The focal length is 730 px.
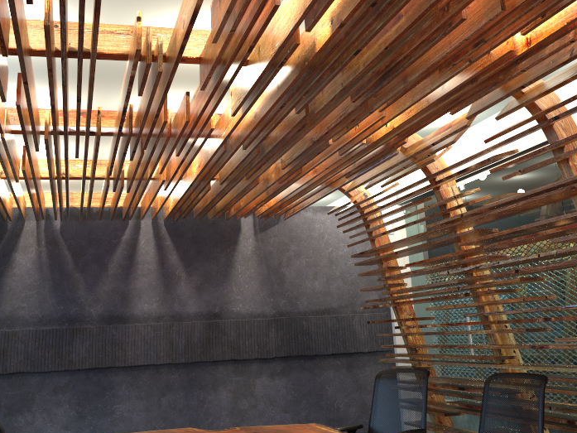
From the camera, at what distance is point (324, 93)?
4.55m

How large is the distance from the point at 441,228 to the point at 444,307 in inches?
29.4

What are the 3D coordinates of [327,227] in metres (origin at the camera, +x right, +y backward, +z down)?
(0.50, -9.43, 0.13)

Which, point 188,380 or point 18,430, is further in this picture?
point 188,380

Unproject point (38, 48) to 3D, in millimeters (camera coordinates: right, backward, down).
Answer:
(-1364, -3846, -907)

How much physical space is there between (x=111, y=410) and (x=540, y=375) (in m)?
5.10

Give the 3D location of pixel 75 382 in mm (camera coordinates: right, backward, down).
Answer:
(-2337, -8330, 1796)

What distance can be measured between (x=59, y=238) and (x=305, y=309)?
306cm

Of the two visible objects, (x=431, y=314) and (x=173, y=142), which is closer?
(x=173, y=142)

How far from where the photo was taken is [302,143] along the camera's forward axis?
226 inches

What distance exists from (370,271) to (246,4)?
4.93 meters

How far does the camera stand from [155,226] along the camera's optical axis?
8832 mm

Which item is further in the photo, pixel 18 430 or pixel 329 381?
pixel 329 381

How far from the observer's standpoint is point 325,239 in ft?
30.8

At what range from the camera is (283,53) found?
12.1ft

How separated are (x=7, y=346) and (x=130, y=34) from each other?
5284 mm

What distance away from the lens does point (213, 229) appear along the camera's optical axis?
29.6 feet

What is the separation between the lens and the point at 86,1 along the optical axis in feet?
14.1

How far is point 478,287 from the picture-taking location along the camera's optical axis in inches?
230

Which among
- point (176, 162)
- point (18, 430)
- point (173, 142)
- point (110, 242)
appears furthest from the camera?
point (110, 242)

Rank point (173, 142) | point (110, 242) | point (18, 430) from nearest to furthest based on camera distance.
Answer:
point (173, 142) → point (18, 430) → point (110, 242)

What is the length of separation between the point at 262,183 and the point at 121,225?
2315 millimetres

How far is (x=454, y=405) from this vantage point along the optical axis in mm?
6773
